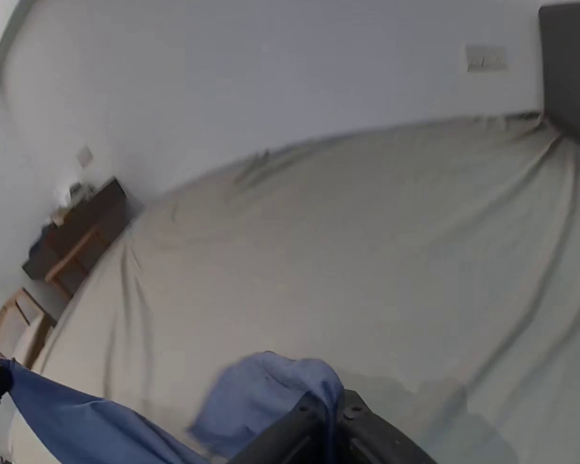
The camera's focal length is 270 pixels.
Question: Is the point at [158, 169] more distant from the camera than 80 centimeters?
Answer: yes

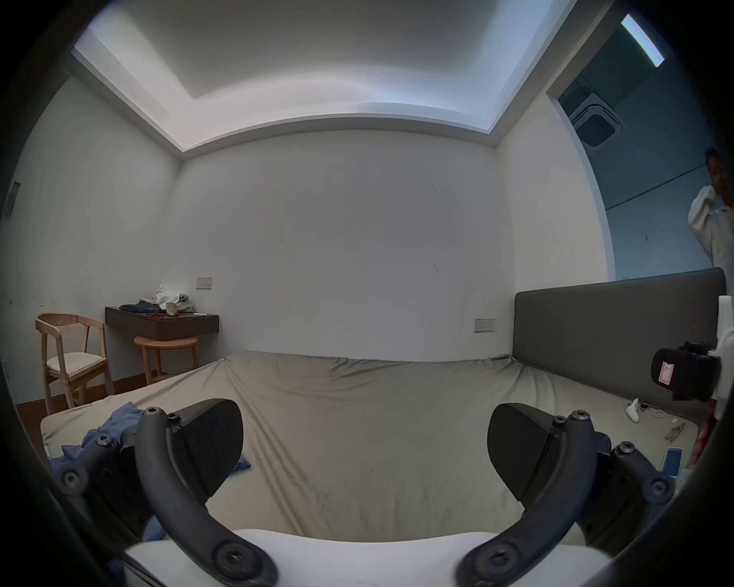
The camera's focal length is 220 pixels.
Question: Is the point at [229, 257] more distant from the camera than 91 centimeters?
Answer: yes

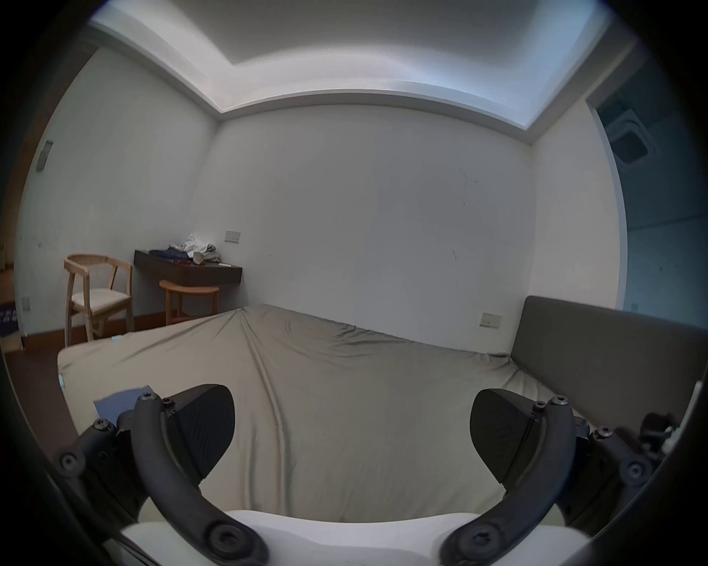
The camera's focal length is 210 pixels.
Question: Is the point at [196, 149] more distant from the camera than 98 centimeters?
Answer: yes

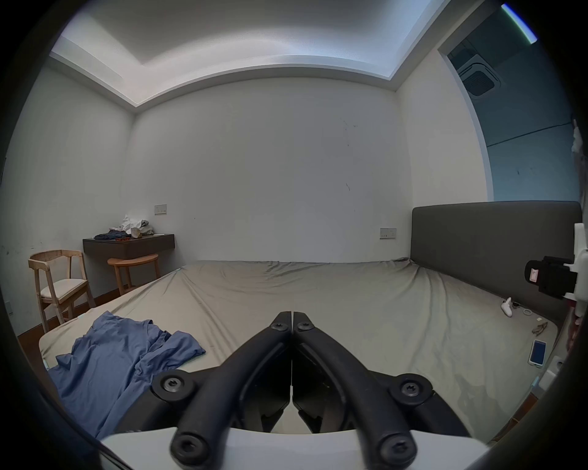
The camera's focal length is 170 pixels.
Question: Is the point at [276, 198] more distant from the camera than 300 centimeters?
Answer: no

